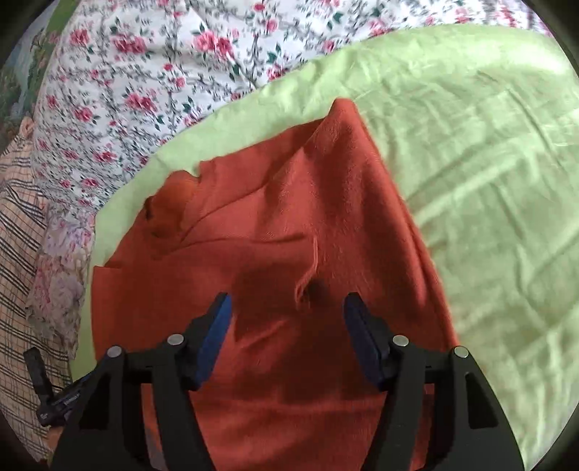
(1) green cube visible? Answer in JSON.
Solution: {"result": false}
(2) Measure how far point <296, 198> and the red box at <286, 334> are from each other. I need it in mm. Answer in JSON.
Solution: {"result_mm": null}
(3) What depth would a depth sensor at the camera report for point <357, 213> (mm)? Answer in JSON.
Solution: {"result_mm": 130}
